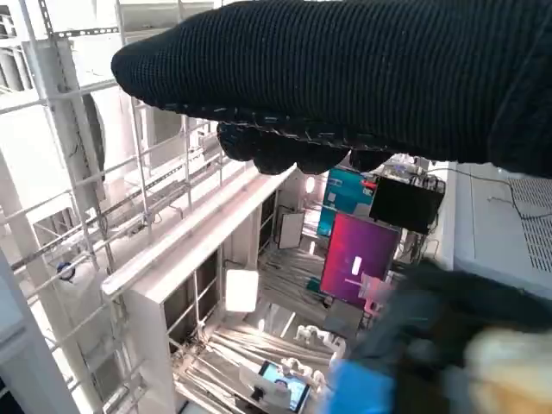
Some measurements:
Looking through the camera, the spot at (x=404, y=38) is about 5.5 cm away.
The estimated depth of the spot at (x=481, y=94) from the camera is 5.2 cm.
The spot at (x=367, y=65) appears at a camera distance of 5.8 cm.
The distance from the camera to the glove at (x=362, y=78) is 5.8 cm.
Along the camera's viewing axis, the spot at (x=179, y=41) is 7.2 cm out.
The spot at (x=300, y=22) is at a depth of 6.1 cm.
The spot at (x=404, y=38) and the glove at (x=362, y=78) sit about 0.8 cm from each other.
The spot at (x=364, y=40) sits 5.7 cm from the camera.
